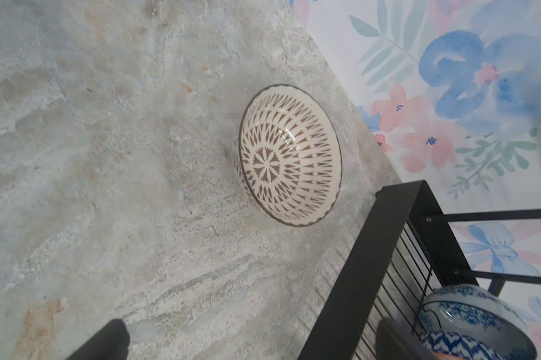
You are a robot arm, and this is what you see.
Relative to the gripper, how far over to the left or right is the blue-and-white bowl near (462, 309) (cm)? right by 26.3
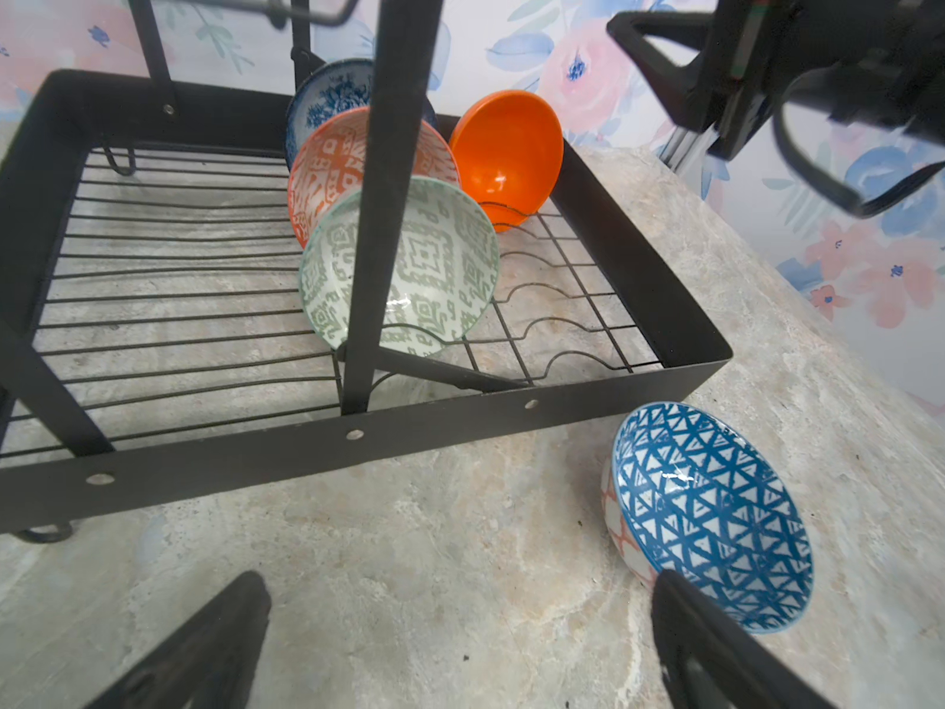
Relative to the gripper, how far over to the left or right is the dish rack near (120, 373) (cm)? left by 19.6
